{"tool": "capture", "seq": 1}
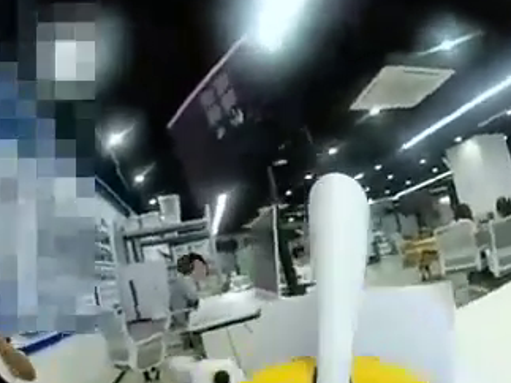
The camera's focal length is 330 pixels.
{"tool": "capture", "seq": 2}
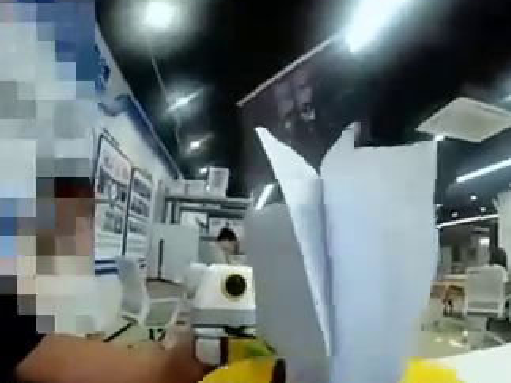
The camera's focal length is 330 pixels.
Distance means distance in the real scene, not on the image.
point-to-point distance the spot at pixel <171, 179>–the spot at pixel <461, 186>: 4.65 metres.
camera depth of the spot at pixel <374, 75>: 2.97 metres.
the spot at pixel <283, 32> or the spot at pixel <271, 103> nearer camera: The spot at pixel <271, 103>.
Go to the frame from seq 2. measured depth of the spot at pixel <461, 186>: 4.60 metres.
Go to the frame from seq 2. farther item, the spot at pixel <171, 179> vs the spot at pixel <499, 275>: The spot at pixel <171, 179>.
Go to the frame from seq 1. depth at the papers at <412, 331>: 0.21 metres.
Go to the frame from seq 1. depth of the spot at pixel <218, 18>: 2.38 metres.
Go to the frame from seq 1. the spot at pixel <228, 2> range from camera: 2.23 metres.
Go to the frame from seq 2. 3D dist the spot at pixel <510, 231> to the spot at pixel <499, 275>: 1.98 metres.
